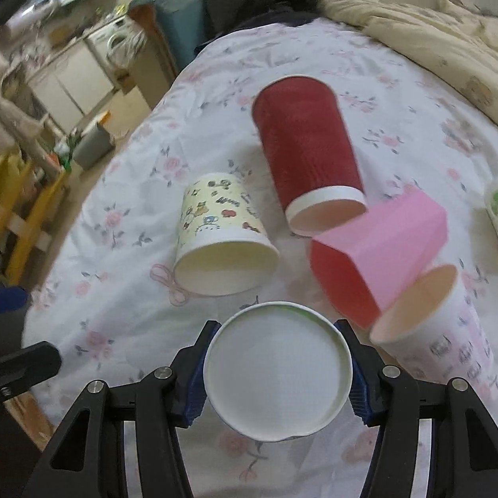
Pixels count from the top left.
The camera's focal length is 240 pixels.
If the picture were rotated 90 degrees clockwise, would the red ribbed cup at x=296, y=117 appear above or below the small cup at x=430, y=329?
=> above
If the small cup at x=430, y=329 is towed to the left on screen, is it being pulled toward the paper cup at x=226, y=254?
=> yes
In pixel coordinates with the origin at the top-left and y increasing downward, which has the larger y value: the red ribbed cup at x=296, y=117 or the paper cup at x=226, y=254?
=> the paper cup
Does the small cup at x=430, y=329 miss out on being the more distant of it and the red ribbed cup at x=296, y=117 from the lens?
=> yes
